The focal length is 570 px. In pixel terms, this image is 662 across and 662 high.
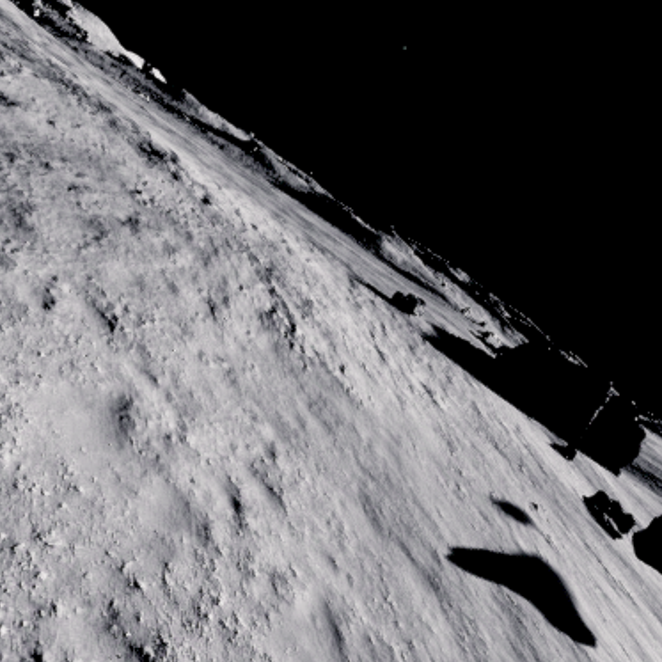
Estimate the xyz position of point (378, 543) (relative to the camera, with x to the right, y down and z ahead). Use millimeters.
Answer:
(960, 4113, 10974)

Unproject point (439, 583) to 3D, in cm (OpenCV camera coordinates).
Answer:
(225, 516, 1158)

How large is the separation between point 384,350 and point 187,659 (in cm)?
1924

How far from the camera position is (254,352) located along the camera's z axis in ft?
45.5

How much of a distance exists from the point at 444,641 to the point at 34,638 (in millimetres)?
7145

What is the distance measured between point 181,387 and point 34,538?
4.39 meters

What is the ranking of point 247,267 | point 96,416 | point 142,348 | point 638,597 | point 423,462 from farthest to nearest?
point 638,597
point 247,267
point 423,462
point 142,348
point 96,416

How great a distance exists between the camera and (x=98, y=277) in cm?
1087

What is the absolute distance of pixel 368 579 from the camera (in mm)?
9638

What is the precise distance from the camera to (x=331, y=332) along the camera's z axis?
20.1 metres

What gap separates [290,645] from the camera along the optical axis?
711 centimetres

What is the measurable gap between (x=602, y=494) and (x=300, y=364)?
1589cm

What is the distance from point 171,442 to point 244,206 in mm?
23126

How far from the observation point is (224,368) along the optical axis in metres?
12.1

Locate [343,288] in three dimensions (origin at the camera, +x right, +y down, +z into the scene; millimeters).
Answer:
(758, -2254, 30242)

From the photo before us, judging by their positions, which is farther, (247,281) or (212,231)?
(212,231)

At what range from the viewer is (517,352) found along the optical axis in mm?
57317

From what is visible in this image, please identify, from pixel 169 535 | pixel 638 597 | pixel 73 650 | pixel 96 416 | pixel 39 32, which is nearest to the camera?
pixel 73 650

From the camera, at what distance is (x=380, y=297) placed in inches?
1482

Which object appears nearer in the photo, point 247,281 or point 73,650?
point 73,650

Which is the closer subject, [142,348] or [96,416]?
[96,416]

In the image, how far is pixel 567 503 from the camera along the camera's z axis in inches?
1121

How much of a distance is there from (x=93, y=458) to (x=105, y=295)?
4143 mm
